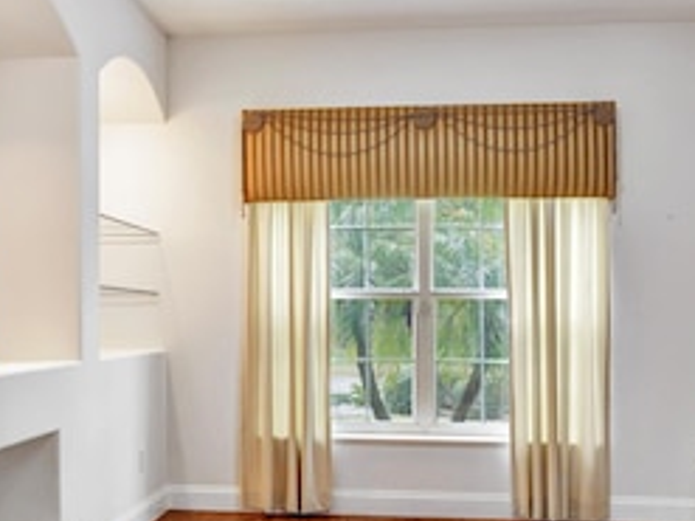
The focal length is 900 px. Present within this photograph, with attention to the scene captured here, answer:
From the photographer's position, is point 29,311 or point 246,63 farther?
point 246,63

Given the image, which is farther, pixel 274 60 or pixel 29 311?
pixel 274 60

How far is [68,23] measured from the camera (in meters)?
3.68

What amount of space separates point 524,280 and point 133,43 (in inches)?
95.9

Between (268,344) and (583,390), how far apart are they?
69.1 inches

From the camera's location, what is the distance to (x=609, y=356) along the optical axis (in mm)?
5005

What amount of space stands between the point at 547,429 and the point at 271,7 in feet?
8.92

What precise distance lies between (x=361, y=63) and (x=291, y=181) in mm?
791

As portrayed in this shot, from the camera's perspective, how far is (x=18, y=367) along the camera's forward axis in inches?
134

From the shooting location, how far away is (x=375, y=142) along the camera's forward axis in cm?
508

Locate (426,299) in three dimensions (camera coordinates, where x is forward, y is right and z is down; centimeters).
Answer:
(522, 45, 24)

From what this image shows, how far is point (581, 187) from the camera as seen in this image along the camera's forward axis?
5020 mm

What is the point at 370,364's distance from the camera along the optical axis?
5.25m

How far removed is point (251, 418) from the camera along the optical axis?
5.08m

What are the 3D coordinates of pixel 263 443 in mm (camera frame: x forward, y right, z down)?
(5064, -491, 1055)

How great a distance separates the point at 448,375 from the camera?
17.1 feet

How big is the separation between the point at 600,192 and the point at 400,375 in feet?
4.93

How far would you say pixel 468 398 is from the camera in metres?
5.21

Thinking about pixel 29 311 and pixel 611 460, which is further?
pixel 611 460

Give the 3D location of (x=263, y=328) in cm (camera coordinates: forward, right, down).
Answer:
(507, -49, 39)

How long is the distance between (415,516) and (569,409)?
41.5 inches
